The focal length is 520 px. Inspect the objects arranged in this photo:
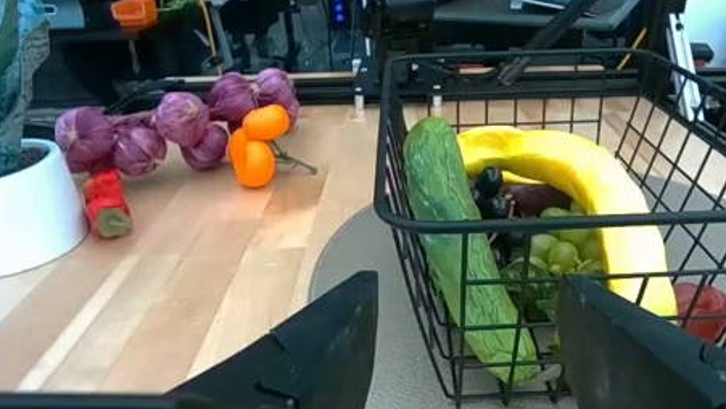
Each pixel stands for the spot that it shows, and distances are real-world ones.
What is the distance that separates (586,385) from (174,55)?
2324 millimetres

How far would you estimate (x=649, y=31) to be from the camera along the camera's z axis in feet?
2.17

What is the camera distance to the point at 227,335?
33.4 cm

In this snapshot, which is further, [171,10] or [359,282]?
[171,10]

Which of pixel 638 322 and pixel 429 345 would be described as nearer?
pixel 638 322

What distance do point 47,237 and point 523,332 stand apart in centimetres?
36.5

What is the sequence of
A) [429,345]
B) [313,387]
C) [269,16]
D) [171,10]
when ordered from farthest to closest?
[269,16], [171,10], [429,345], [313,387]

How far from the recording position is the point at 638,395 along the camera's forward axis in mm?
69

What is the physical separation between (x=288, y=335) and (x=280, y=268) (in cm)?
32.3

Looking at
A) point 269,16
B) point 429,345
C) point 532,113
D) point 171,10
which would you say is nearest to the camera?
point 429,345

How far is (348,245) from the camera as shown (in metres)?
0.41

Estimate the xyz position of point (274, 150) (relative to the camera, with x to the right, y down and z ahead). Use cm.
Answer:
(-9.1, -5.7, 56.3)

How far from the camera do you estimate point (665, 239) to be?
0.36m

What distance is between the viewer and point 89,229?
1.541 feet

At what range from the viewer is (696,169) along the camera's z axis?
1.573ft

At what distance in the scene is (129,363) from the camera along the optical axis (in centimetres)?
32.2

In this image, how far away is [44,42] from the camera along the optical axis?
402 mm

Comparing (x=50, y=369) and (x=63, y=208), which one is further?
(x=63, y=208)

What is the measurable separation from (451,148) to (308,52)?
3199 millimetres

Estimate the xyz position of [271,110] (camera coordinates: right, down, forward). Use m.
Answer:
(-0.087, -0.092, 0.521)

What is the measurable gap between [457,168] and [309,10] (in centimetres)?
323.7

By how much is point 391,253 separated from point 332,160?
19.5cm

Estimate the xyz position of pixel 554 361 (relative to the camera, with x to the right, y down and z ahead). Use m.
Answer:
(0.096, 0.079, 0.251)
